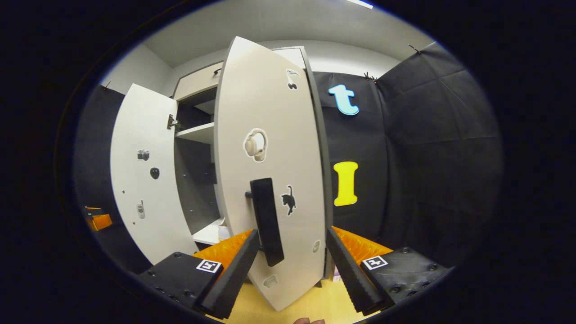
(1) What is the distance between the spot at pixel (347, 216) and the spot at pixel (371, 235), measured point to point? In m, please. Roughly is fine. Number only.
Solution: 0.35
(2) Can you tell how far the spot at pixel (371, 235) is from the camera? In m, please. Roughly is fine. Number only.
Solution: 0.89
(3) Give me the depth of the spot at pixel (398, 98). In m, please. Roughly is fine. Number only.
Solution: 0.67
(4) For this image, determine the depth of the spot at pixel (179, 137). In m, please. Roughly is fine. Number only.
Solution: 0.43
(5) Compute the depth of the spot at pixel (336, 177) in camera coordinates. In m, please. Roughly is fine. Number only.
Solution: 0.87
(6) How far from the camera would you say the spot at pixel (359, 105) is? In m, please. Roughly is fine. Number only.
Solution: 0.87
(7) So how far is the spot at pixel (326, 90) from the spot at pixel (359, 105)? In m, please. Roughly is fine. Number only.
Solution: 0.27
